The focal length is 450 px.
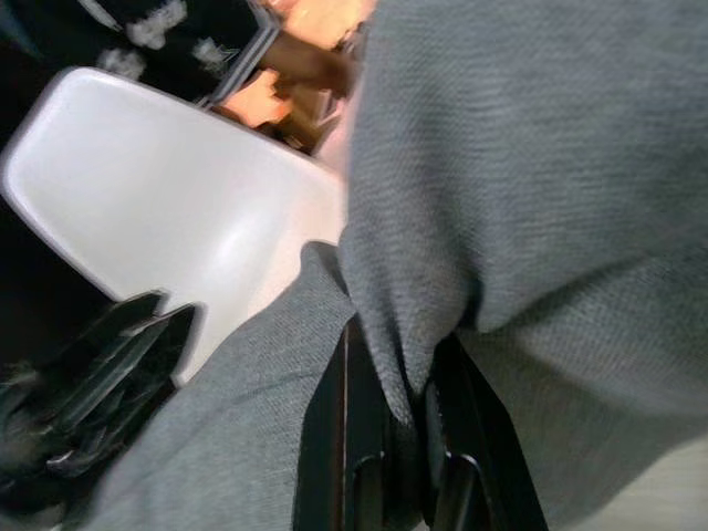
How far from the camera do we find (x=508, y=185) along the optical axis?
0.063 meters

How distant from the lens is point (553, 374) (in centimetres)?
9.2

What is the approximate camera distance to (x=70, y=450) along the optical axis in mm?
166

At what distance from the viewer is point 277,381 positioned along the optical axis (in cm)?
11.4

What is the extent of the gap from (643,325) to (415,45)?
0.186 ft

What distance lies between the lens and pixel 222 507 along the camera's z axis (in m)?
0.111

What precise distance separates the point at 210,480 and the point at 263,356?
0.035m

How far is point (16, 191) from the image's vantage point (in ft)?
2.225

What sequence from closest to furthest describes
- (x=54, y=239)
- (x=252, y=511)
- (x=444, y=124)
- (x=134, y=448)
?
(x=444, y=124)
(x=252, y=511)
(x=134, y=448)
(x=54, y=239)

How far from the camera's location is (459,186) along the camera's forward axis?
0.217 feet

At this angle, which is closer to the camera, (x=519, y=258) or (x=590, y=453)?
(x=519, y=258)

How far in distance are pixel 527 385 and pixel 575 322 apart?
26 mm

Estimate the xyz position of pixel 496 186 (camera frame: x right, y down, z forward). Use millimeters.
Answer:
(20, -10, 64)

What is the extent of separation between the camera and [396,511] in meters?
0.074

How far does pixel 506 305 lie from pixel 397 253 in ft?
0.068

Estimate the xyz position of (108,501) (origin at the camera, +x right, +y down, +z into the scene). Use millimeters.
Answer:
(-88, 86, 157)

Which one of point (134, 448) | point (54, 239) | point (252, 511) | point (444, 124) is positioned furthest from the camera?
point (54, 239)

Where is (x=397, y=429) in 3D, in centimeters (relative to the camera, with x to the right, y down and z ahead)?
(0.7, 2.8, 7.4)

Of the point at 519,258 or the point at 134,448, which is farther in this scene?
the point at 134,448

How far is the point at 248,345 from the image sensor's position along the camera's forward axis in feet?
0.428

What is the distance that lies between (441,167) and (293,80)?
0.939m
